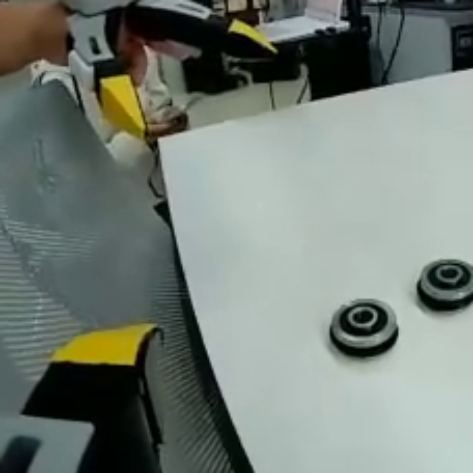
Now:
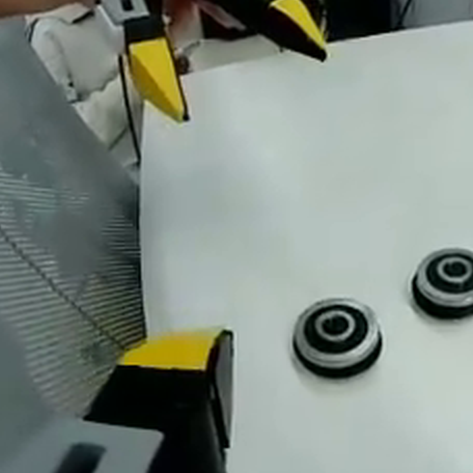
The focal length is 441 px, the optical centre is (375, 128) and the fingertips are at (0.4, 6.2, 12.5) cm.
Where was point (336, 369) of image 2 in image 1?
[364, 349]
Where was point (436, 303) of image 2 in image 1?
[436, 299]
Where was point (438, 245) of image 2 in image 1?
[435, 257]
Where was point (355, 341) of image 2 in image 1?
[378, 328]
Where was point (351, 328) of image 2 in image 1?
[375, 319]
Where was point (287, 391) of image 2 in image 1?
[326, 369]
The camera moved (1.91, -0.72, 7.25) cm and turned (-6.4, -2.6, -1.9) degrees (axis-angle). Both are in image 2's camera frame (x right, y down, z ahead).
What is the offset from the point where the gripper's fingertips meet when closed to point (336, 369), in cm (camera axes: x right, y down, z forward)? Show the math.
Same point in image 1: (364, 349)
Lens distortion: large, but it mostly cancels out here
With the camera's turn undone = (364, 349) rotated by (6.4, 2.6, 1.9) degrees = (378, 290)
Disparity in y = 290 - 369 = -79 px
Pixels from centre = 290 - 128 = 162 px
Depth = (focal length * move down - pixels from centre * move ahead) / disparity = (441 * (-0.72) - 162 * 7.25) / (-79) = (-317.52 - 1174.5) / (-79) = -1492.02 / (-79) = 18.9 cm
Right of the camera ≈ -1.9 cm
Down from the camera ≈ 11.6 cm
Offset = (right, down, depth) - fingertips = (-1.9, 11.6, 18.9) - (0.4, 6.2, 12.5) = (-2.3, 5.4, 6.4) cm
Is that point where the fingertips would close? no
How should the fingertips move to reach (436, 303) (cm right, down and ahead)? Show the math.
Same point in image 1: (436, 299)
Lens distortion: large, but it mostly cancels out here
With the camera's turn undone = (436, 299) rotated by (6.4, 2.6, 1.9) degrees = (449, 248)
Disparity in y = 248 - 303 = -55 px
Pixels from centre = 248 - 128 = 120 px
Depth = (focal length * move down - pixels from centre * move ahead) / disparity = (441 * (-0.72) - 120 * 7.25) / (-55) = (-317.52 - 870) / (-55) = -1187.52 / (-55) = 21.6 cm
Right of the camera ≈ 3.2 cm
Down from the camera ≈ 9.2 cm
Offset = (right, down, depth) - fingertips = (3.2, 9.2, 21.6) - (0.4, 6.2, 12.5) = (2.8, 3.0, 9.1) cm
Is that point where the fingertips would close? no
